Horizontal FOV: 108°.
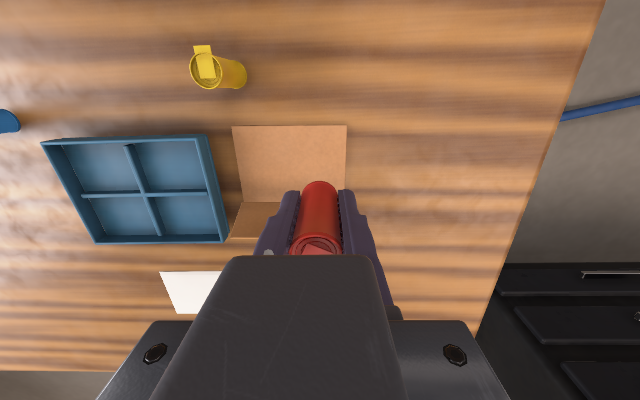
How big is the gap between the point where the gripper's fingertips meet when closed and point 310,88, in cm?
15.9

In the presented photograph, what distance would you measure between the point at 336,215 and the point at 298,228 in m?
0.027

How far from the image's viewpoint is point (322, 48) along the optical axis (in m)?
0.248

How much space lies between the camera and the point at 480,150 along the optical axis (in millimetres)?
290

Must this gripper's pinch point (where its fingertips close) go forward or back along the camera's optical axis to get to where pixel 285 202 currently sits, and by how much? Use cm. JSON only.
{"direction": "back", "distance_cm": 2.1}

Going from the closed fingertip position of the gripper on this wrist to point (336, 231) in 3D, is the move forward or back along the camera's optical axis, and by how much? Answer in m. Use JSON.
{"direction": "back", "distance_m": 0.048}

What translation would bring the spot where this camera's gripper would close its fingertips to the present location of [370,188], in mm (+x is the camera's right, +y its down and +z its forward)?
(68, -16, 147)

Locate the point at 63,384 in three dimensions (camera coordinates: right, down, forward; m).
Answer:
(-2.280, 1.640, 2.088)

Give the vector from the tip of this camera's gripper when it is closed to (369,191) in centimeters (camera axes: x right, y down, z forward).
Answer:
(6.7, -1.2, 14.9)

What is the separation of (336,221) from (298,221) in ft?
0.069

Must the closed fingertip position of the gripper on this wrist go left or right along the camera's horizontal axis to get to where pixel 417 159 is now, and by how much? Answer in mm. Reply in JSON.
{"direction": "right", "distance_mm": 124}

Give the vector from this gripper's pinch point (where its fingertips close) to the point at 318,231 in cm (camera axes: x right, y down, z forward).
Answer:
(0.0, 1.5, -5.7)

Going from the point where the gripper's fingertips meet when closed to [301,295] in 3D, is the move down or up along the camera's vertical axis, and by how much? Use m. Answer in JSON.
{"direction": "down", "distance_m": 0.016}

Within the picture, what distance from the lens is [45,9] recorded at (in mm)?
239

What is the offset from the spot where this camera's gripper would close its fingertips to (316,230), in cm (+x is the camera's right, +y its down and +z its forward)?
(-0.1, 1.4, -5.6)

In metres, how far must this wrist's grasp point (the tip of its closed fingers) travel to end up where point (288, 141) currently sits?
0.145

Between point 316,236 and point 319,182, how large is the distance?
0.067 meters

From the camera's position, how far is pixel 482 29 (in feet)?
0.779

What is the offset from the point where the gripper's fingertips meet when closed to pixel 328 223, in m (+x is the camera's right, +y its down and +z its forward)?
(0.005, 0.012, -0.048)

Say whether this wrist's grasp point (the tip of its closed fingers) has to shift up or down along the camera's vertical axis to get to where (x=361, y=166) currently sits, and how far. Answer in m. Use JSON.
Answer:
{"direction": "up", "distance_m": 0.044}
